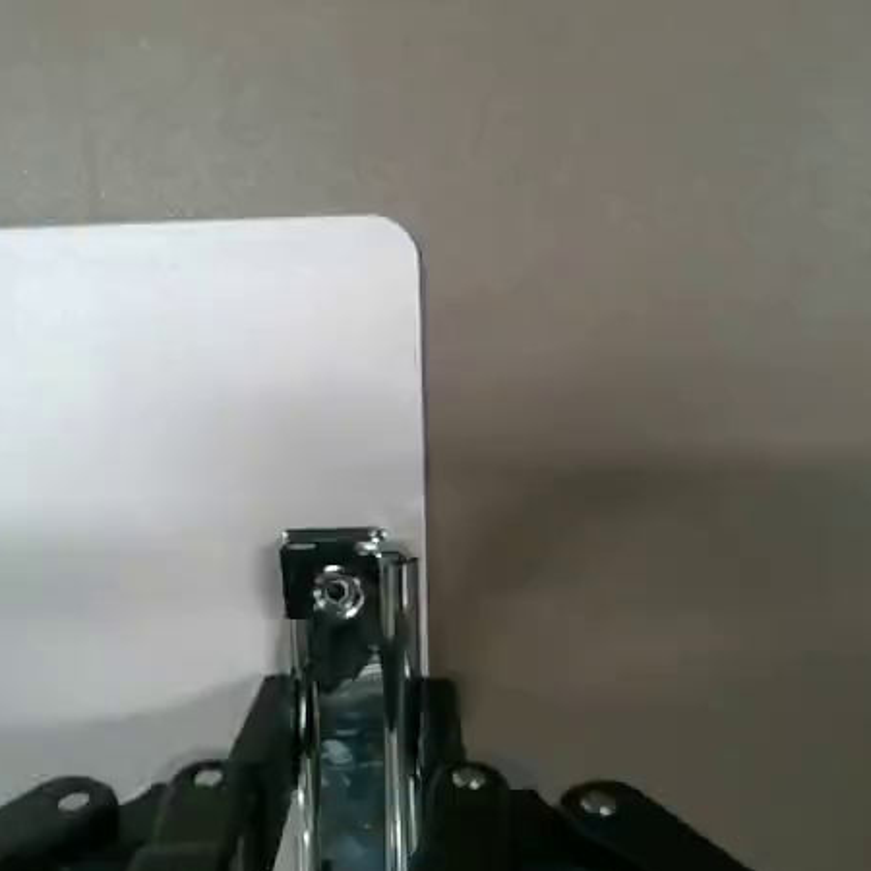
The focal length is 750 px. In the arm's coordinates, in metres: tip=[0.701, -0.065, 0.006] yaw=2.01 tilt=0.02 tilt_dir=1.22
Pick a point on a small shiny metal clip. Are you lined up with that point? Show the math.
Small shiny metal clip: at (345, 639)
Where the gripper would land: (362, 718)
Gap right in the picture ~ -0.003 m
Gap up in the picture ~ 0.020 m
Picture right, in the arm's axes = (cos(yaw), sin(yaw)) = (cos(2.01), sin(2.01)) = (-0.425, 0.905)
Picture up, in the arm's axes = (-sin(yaw), cos(yaw)) = (-0.905, -0.425)
Move = gap right * picture right + gap up * picture up = -0.003 * (-0.425, 0.905) + 0.020 * (-0.905, -0.425) = (-0.017, -0.011) m
New position = tip + move = (0.701, -0.065) + (-0.017, -0.011) = (0.684, -0.076) m
Distance to move = sqrt((-0.017)**2 + (-0.011)**2) = 0.02025 m
Lined up (within 0.02 m)? 0.02025 >= 0.02, so no
